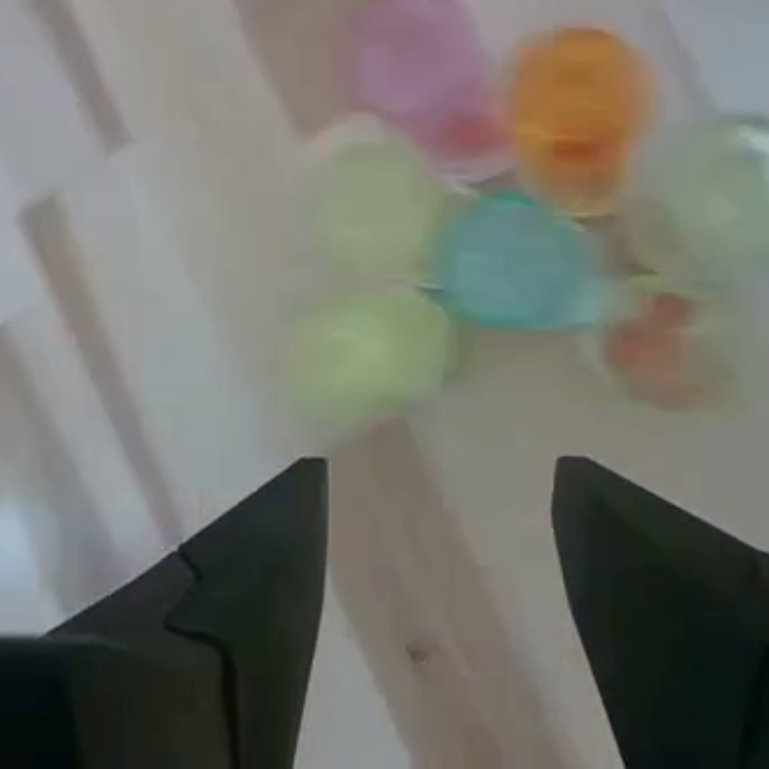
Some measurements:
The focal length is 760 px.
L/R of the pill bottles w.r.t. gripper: Right
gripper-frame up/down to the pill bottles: 1.4 inches up
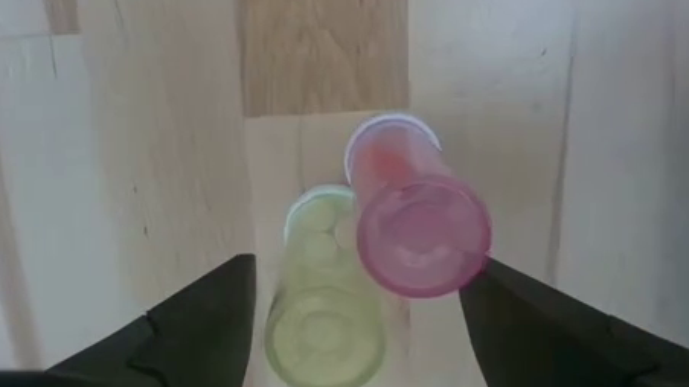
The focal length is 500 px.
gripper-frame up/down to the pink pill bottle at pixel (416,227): 0.8 inches up
